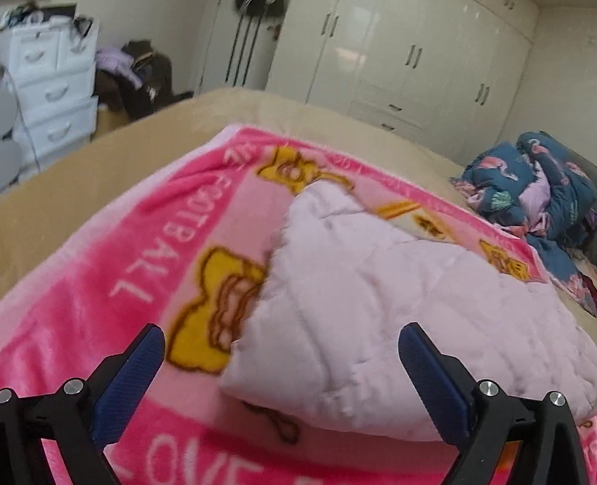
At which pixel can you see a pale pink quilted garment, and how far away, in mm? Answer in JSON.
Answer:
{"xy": [397, 306], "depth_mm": 220}

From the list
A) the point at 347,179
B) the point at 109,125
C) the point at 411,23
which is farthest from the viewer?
the point at 411,23

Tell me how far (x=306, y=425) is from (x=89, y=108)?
1566 millimetres

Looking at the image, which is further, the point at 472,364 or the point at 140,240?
the point at 140,240

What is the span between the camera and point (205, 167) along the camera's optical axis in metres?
0.48

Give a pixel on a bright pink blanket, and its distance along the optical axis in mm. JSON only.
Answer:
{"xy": [61, 325], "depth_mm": 185}

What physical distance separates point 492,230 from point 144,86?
1.87m

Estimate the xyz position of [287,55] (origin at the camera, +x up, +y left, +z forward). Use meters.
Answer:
(1.666, 0.072, 2.174)

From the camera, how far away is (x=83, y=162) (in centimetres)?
42.9

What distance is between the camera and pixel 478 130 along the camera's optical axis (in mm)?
2362

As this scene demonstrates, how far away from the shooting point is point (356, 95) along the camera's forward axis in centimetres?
235.2

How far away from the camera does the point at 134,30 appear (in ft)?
4.83

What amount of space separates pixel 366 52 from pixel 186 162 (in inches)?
94.08

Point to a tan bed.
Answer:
[0, 227]

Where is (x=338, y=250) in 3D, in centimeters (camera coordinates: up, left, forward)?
(-0.7, -3.5, 25.3)

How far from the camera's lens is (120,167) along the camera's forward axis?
44.0 centimetres

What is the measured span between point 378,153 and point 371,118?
1.63 metres

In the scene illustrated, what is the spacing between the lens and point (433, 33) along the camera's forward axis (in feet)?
6.21

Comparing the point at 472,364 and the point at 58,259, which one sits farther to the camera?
the point at 58,259

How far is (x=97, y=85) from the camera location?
40.80 inches
